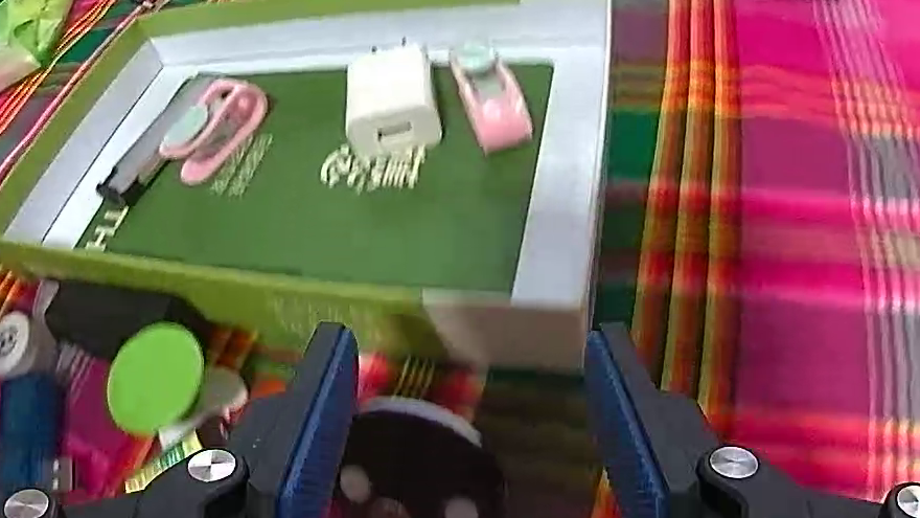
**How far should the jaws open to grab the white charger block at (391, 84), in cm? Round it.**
roughly 3cm

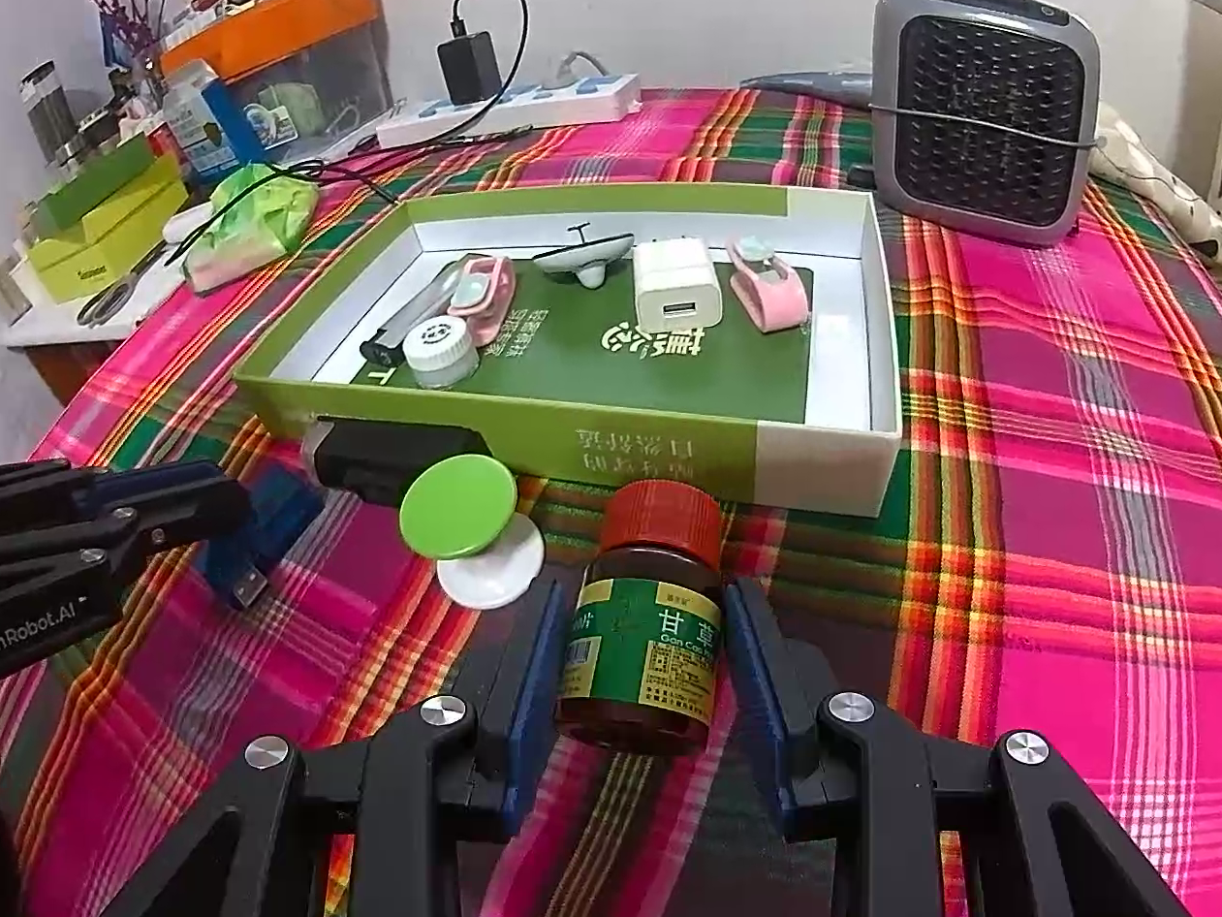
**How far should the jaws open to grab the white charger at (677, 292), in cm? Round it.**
roughly 3cm

